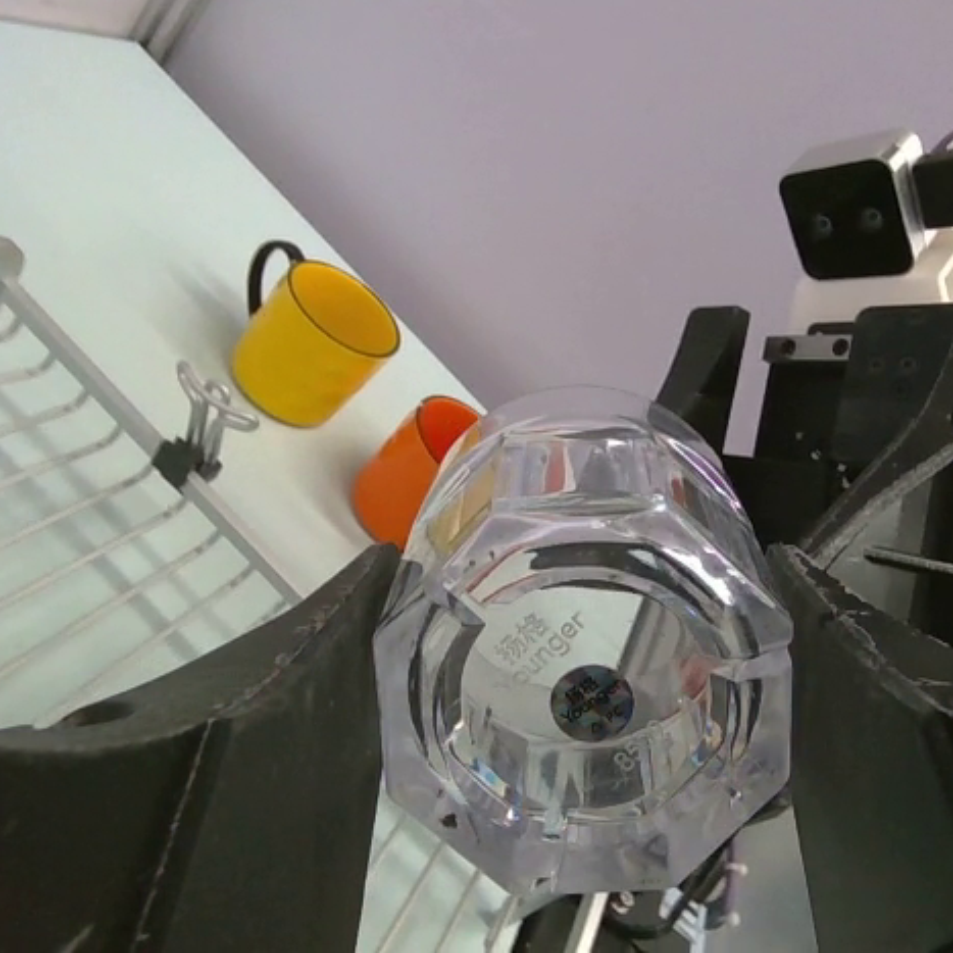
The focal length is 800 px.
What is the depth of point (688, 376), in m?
0.268
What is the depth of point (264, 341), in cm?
52.9
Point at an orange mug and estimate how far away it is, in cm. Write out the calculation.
Location: (390, 492)
Edge pixels: (369, 531), (447, 396)
Apparent size = √((447 - 369)² + (531 - 396)²) = 156 px
Physical size ≈ 10.8 cm
Distance = focal length × physical size / apparent size = 800 × 10.8 / 156 = 55.4 cm
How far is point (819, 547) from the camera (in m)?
0.174
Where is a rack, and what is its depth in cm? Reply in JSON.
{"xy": [94, 570], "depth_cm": 39.6}
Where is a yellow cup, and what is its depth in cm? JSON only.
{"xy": [298, 329], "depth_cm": 51.4}
